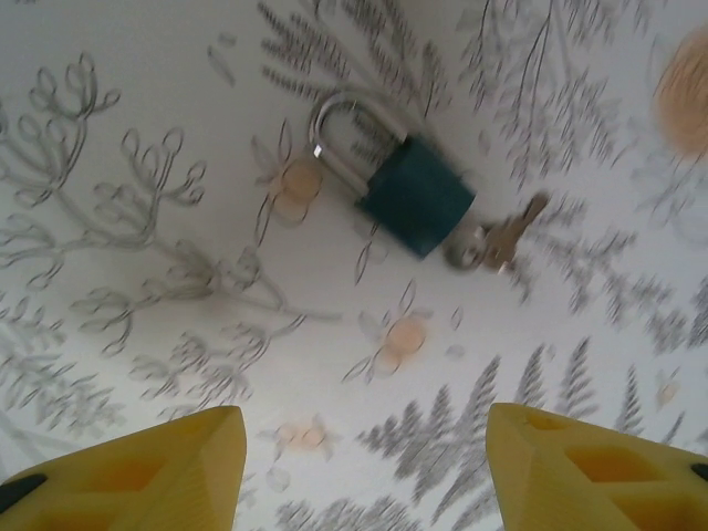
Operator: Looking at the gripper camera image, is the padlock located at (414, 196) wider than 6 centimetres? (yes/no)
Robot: no
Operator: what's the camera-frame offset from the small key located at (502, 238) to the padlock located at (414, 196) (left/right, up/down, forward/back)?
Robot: left: 3.1 centimetres / up: 1.0 centimetres / back: 2.0 centimetres
